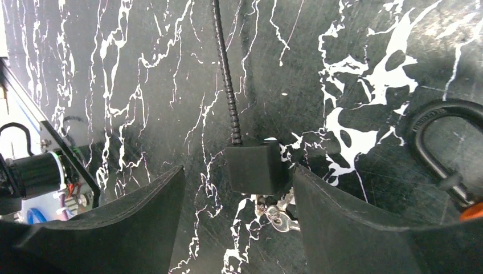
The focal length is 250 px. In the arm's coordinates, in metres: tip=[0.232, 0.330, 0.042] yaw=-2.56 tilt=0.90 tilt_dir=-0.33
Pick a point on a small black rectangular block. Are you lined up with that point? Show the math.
Small black rectangular block: pixel (255, 166)
Where the gripper would land, going straight down: (238, 165)
Offset right in the image ≈ 0.013 m
Offset up in the image ≈ 0.002 m
Image right, in the arm's axes = (cos(yaw), sin(yaw)) = (cos(-2.56), sin(-2.56)) = (-0.836, -0.549)
Image up, in the arm's axes = (-sin(yaw), cos(yaw)) = (0.549, -0.836)
Move = offset right × image right + offset up × image up = 0.013 × (-0.836, -0.549) + 0.002 × (0.549, -0.836) = (-0.010, -0.009) m
Target = tip + move = (0.232, 0.330) + (-0.010, -0.009) = (0.222, 0.321) m
Length of the move = √((-0.010)² + (-0.009)²) = 0.013 m
Lined up (within 0.02 m)? 0.013 < 0.02, so yes
